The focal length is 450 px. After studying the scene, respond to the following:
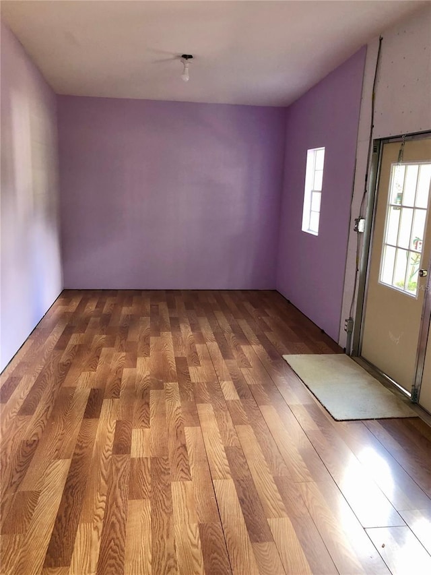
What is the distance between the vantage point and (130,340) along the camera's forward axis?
4.15 m

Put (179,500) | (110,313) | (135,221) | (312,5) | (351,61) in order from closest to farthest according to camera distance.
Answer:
(179,500) < (312,5) < (351,61) < (110,313) < (135,221)

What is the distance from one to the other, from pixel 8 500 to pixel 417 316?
8.63 feet

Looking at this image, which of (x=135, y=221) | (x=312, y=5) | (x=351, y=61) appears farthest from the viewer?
(x=135, y=221)

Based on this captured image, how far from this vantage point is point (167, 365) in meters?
3.64

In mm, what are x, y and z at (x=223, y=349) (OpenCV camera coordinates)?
(69, 552, 4027)

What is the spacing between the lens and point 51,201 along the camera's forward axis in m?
5.25

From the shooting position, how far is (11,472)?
225 cm

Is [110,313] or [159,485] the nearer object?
[159,485]

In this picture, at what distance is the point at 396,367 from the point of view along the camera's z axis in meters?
3.33

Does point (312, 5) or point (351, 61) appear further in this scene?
point (351, 61)

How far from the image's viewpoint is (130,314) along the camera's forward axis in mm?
5004

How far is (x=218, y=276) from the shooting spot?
6.36 m

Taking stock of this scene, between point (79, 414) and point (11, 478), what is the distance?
26.3 inches

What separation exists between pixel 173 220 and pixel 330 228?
2.40 metres

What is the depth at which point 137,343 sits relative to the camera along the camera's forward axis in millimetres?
4086

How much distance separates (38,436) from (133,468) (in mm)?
649

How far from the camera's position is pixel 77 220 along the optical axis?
5.93m

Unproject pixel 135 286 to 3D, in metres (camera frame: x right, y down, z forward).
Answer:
(-1.10, -0.01, 6.23)

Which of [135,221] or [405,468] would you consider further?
[135,221]

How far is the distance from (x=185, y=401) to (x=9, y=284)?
1.68 m

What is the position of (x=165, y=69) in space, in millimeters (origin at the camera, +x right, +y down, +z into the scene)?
(-484, -2103, 4355)

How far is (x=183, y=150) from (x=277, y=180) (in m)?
1.34
